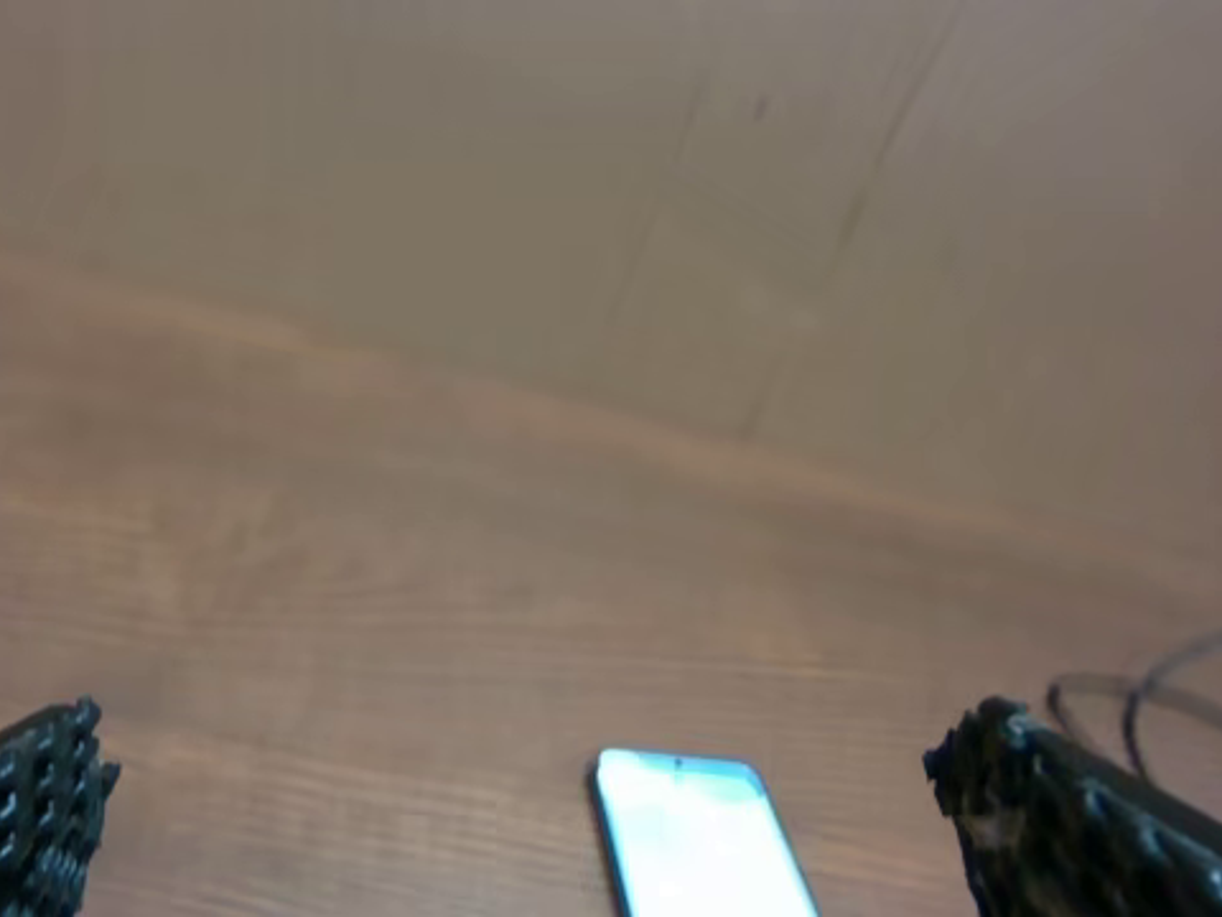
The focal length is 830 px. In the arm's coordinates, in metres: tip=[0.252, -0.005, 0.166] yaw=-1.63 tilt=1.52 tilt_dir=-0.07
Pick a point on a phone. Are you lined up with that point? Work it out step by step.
Phone: pixel (696, 841)
Going straight down, the gripper lands: below the picture
Gap right in the picture ≈ 0.131 m
Gap up in the picture ≈ 0.135 m
Picture right, in the arm's axes = (cos(yaw), sin(yaw)) = (cos(-1.63), sin(-1.63)) = (-0.059, -0.998)
Picture up, in the arm's axes = (-sin(yaw), cos(yaw)) = (0.998, -0.059)
Move = gap right × picture right + gap up × picture up = 0.131 × (-0.059, -0.998) + 0.135 × (0.998, -0.059) = (0.127, -0.139) m
Goal = tip + move = (0.252, -0.005) + (0.127, -0.139) = (0.379, -0.144) m
Distance to move = √(0.127² + (-0.139)²) = 0.188 m
Lined up (within 0.02 m)? 0.188 ≥ 0.02, so no
